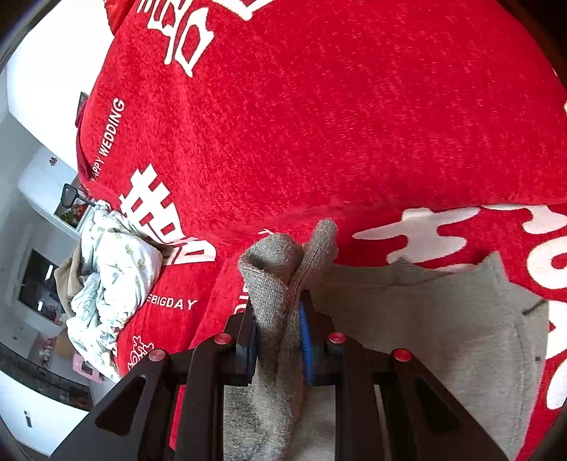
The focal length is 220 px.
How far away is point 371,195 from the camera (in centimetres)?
20.1

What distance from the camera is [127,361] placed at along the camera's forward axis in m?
0.460

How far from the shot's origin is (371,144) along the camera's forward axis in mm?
166

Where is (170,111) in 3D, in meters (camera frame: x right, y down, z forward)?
(-0.171, -0.209, 0.271)

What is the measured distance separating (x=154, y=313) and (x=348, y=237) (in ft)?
1.654

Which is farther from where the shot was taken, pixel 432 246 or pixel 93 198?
pixel 93 198

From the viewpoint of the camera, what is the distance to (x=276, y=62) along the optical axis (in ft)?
0.500

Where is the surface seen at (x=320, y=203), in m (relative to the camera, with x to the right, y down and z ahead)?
(0.049, -0.043, 0.239)

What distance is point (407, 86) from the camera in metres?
0.117

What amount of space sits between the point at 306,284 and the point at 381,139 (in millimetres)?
141

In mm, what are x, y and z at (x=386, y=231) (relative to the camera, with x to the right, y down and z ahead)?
(141, -14, 258)

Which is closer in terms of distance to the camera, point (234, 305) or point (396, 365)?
point (396, 365)

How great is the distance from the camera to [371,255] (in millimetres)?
251

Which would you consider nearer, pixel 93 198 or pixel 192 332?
pixel 192 332

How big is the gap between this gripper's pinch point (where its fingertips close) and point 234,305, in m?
0.235

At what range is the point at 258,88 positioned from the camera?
0.179m

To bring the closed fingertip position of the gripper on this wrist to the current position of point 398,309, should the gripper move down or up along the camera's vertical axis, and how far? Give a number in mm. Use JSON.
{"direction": "down", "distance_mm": 29}

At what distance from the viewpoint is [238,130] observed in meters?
0.221

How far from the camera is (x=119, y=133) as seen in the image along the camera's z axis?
1.200 feet

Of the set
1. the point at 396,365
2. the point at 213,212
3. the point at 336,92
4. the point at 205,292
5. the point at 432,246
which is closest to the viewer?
the point at 396,365

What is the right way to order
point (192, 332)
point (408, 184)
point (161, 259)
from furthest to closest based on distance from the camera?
point (161, 259) → point (192, 332) → point (408, 184)

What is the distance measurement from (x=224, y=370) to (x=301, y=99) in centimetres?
20.9

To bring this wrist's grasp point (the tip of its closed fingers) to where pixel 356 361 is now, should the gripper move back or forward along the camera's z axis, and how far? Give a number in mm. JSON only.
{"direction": "back", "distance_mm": 65}

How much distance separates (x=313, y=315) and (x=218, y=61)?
257 millimetres

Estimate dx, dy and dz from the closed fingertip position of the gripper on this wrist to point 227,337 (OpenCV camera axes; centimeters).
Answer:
(-2.1, 0.1, -4.9)

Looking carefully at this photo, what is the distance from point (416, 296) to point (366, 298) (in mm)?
55

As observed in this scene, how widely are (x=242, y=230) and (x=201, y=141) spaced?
16.9 centimetres
